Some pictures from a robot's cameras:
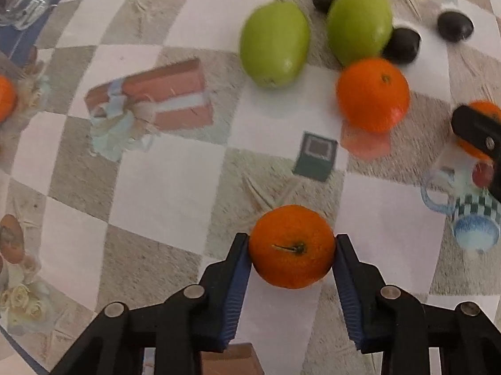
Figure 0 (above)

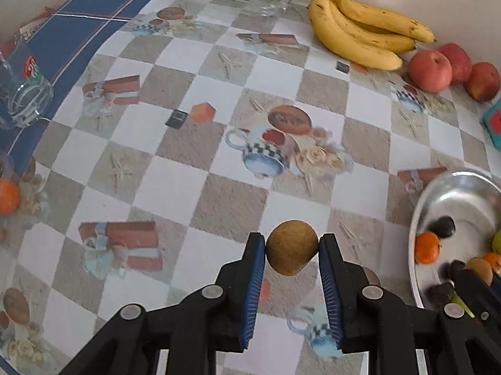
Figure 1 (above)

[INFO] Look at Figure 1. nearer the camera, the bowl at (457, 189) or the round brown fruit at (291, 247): the round brown fruit
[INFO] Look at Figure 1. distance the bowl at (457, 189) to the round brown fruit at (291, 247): 299mm
